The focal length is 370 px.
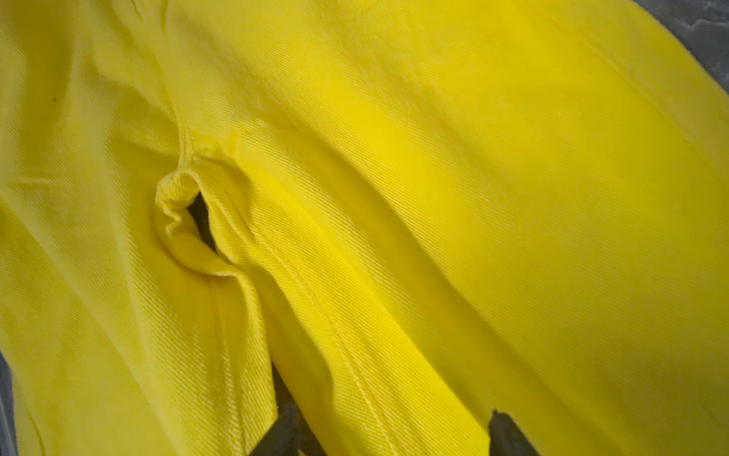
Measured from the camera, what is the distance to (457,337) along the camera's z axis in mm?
154

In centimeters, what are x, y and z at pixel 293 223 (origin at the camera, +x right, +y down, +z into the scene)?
(-3.4, -0.2, 18.1)

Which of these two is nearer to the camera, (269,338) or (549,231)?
(549,231)

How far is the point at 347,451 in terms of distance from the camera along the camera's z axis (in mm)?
164

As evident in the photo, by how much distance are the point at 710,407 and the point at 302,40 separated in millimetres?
231

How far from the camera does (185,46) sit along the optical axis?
0.713ft

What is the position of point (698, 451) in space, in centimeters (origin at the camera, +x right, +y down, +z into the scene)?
(11.8, 7.4, 12.1)

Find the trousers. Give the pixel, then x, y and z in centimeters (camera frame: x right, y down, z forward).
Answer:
[485,138], at (5.5, -3.7, 16.2)

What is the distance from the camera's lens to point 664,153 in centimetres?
14.0

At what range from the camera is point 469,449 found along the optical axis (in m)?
0.147

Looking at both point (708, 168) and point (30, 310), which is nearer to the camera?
point (708, 168)

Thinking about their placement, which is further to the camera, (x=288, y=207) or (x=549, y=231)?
(x=288, y=207)

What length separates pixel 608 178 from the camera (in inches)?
5.71

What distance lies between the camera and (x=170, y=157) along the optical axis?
0.676ft

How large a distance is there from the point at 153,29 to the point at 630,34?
10.14 inches

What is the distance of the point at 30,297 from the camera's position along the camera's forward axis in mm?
237

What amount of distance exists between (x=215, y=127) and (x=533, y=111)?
6.20 inches
